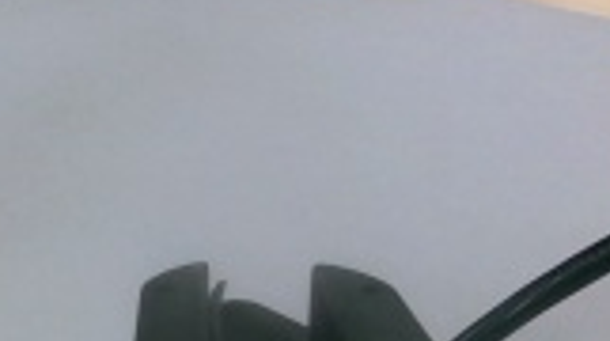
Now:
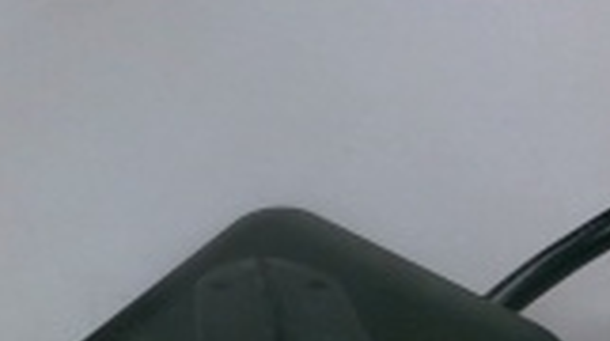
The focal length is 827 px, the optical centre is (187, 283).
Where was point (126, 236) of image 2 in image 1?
[111, 324]
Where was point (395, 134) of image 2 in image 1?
[353, 220]
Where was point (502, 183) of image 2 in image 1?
[447, 261]
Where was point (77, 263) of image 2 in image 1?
out of view
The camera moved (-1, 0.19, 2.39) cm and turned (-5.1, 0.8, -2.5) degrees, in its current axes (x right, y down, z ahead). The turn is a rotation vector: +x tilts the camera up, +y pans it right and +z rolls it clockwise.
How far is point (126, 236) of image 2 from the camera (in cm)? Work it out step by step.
Same point in image 1: (111, 324)
Lens distortion: small
Without the rotation = (111, 324) rotated by (5.1, -0.8, 2.5) degrees = (99, 247)
Disparity in x = 99 - 126 = -27 px
Pixels from centre = 99 - 187 = -88 px
Depth = (focal length * move right - pixels from centre * move ahead) / disparity = (827 * (-1) - (-88) * 2.39) / (-27) = (-827 - (-210.32)) / (-27) = -616.68 / (-27) = 22.8 cm
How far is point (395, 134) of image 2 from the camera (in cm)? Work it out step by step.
Same point in image 1: (353, 220)
Lens distortion: small
Without the rotation = (353, 220) rotated by (5.1, -0.8, 2.5) degrees = (347, 153)
Disparity in x = 347 - 395 = -48 px
Pixels from centre = 347 - 187 = 160 px
Depth = (focal length * move right - pixels from centre * move ahead) / disparity = (827 * (-1) - 160 * 2.39) / (-48) = (-827 - 382.4) / (-48) = -1209.4 / (-48) = 25.2 cm
